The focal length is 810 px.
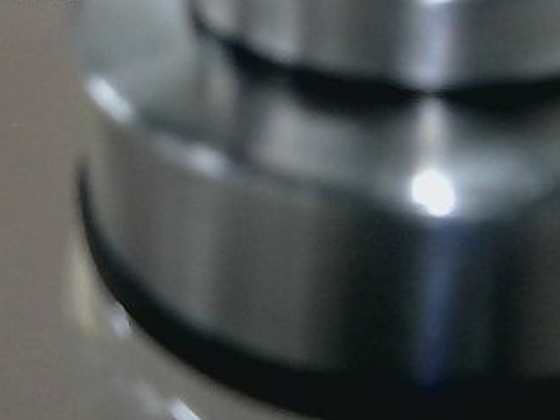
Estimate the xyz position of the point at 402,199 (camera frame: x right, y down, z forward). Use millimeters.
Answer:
(35, -3, 230)

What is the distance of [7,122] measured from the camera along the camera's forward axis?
1.379ft

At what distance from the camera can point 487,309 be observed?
0.795 ft

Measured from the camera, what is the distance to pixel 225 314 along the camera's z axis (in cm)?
24.3

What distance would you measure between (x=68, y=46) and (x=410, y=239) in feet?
1.036

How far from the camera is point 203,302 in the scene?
0.813 feet

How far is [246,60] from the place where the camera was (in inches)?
11.02

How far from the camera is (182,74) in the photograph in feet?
0.924

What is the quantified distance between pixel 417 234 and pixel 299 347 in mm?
47

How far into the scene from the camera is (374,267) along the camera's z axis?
22.9 centimetres

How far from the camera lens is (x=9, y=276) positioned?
335 mm

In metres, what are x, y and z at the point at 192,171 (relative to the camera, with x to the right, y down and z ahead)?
(-0.026, -0.012, 0.241)

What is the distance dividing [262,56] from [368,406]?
0.398 feet

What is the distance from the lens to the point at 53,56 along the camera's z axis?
46.9cm

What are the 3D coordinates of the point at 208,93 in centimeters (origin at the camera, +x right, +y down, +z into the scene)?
(-2.4, -3.9, 26.8)

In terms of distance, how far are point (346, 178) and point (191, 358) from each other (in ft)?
0.243

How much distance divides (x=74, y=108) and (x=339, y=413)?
0.255m

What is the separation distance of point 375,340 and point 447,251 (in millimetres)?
32
